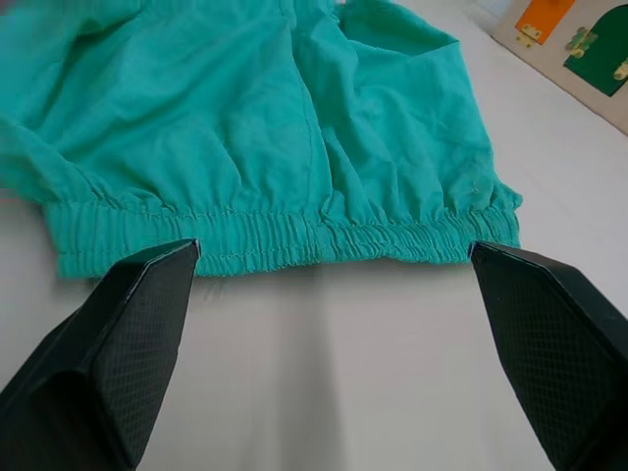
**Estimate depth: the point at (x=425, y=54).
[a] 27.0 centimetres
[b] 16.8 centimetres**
[a]

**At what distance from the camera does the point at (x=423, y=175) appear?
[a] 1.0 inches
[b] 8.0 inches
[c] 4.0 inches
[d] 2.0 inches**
[b]

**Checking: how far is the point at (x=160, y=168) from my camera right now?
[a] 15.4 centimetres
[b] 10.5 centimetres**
[a]

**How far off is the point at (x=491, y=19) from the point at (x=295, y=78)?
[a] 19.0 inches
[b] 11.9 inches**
[a]

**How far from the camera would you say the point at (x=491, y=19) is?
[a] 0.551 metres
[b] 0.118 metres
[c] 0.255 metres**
[a]

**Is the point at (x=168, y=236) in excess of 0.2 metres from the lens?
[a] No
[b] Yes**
[a]

